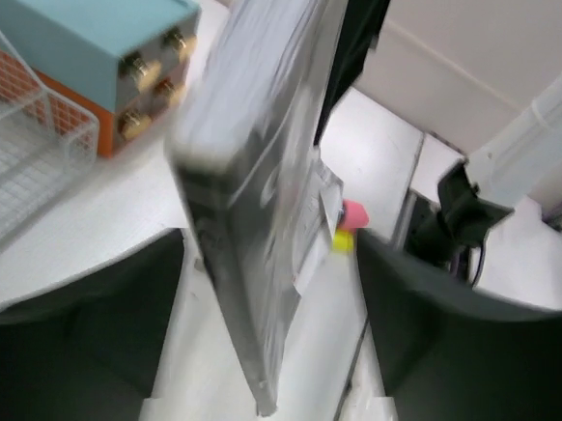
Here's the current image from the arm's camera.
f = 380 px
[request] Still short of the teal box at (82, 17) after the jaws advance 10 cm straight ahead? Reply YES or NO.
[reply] YES
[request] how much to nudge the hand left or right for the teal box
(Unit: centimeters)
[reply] 18 to the left
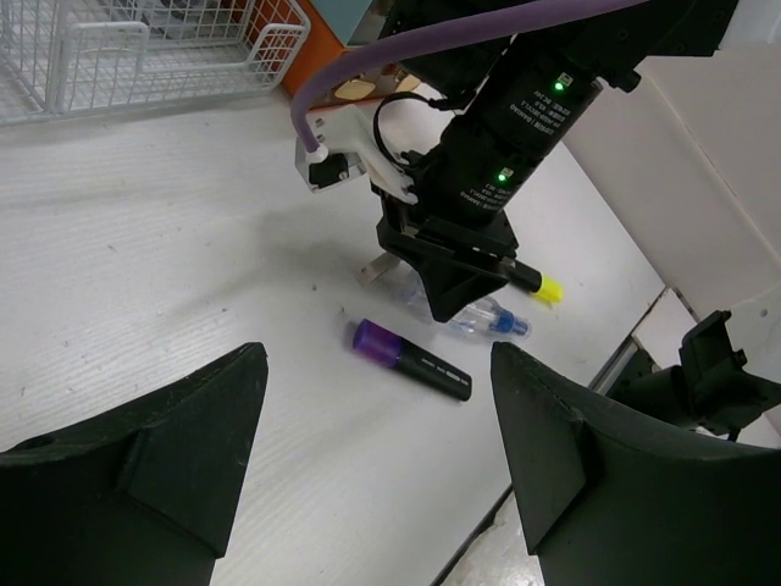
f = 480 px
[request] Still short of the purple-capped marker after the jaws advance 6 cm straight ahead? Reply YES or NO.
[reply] YES
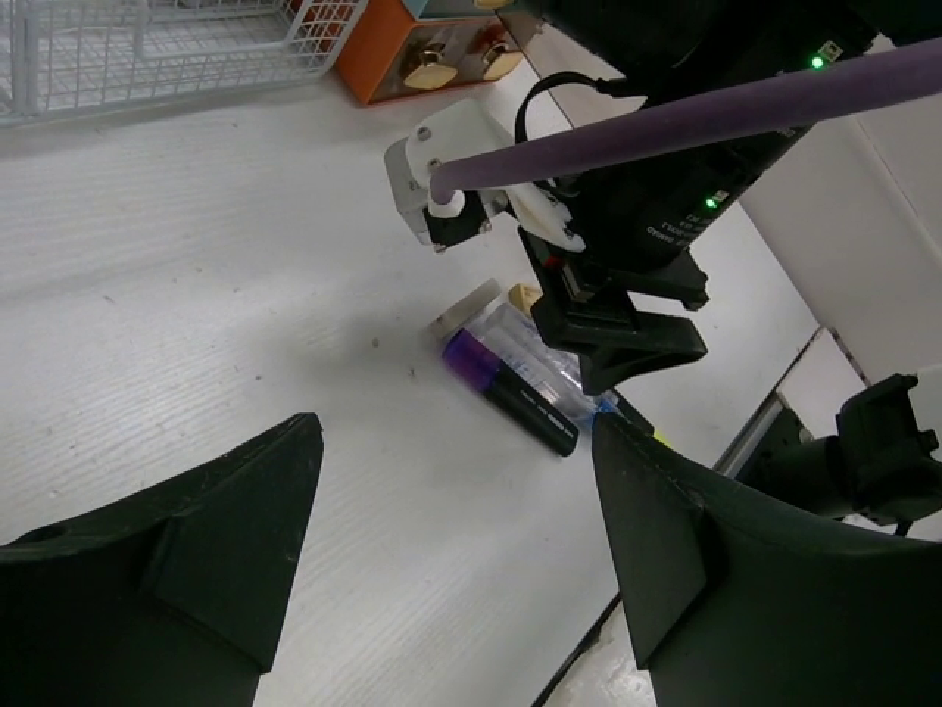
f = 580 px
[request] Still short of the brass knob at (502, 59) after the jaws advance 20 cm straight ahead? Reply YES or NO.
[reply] YES
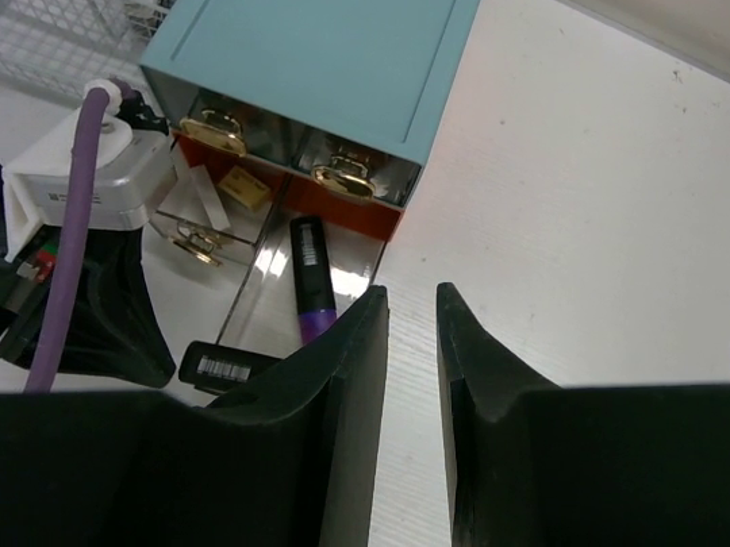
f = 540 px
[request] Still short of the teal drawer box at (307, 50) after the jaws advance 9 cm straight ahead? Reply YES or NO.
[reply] YES
